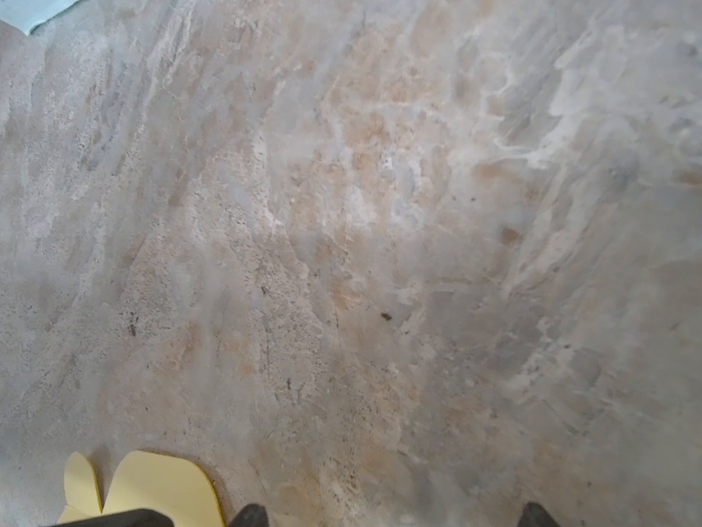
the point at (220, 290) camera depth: 169 millimeters.
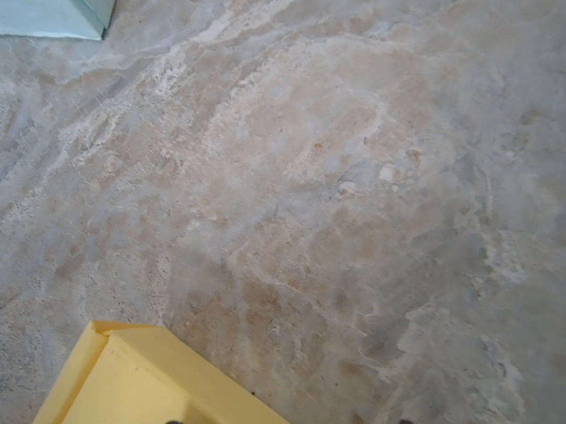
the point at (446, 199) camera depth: 135 millimeters.
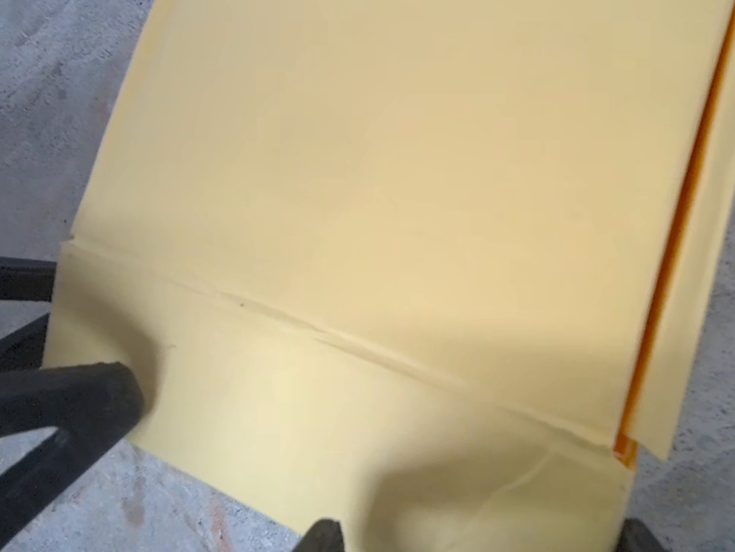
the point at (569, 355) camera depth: 87 millimeters.
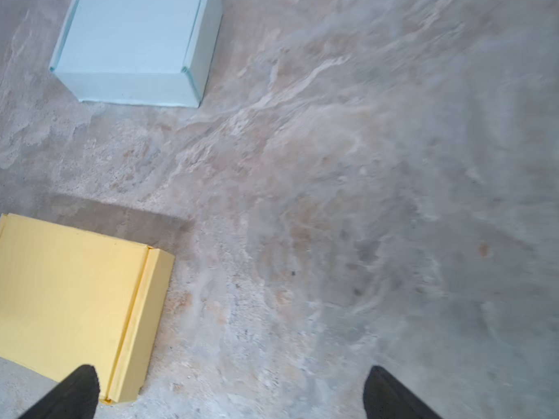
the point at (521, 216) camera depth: 227 millimeters.
